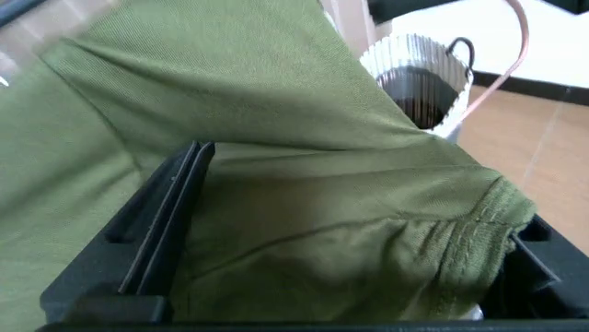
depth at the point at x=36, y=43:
54 centimetres
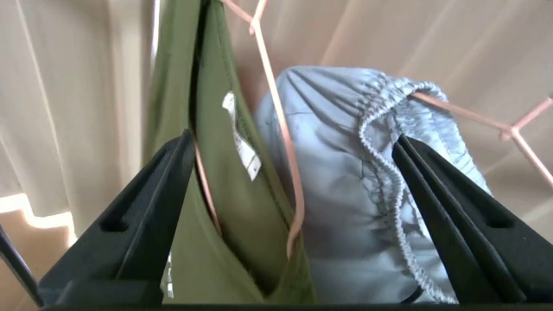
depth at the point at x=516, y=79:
41 centimetres
